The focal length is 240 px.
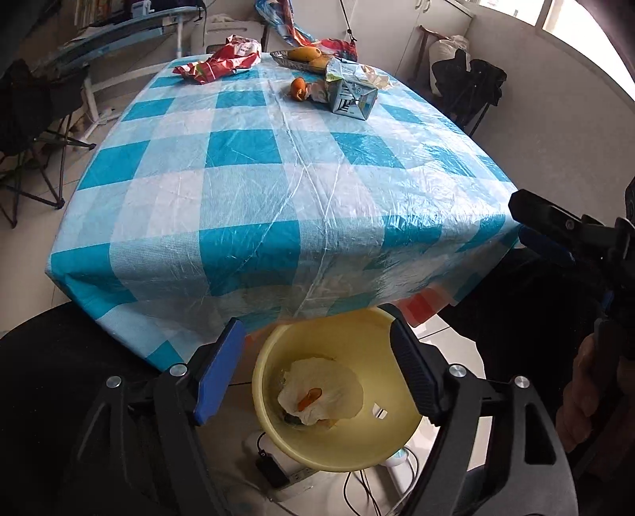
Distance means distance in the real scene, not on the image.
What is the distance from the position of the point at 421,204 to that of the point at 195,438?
187 mm

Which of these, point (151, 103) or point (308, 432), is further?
point (308, 432)

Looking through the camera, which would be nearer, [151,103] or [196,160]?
[196,160]

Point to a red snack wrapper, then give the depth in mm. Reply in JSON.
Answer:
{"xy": [218, 64], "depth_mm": 235}

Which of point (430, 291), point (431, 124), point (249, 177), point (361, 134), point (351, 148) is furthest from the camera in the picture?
point (430, 291)

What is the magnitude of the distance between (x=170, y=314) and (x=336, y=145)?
0.623 ft

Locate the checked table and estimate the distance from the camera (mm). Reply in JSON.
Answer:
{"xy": [246, 186], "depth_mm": 143}

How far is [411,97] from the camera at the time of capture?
0.362 m

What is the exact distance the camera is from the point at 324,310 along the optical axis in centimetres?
24.8

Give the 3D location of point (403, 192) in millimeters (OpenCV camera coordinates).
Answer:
(65, -49, 171)

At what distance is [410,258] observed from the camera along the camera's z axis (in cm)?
18.5

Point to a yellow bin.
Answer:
[274, 420]

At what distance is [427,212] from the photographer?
6.46 inches

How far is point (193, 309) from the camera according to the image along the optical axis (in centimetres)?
15.8

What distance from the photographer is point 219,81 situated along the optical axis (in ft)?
0.832

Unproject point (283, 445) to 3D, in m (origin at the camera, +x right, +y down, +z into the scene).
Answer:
(-0.033, 0.193, 0.196)

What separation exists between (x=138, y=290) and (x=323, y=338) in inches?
12.70

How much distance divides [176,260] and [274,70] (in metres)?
0.361

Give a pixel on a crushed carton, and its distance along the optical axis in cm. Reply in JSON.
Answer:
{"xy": [351, 93], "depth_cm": 21.6}

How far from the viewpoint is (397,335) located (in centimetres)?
10.1

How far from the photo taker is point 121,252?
0.332 feet
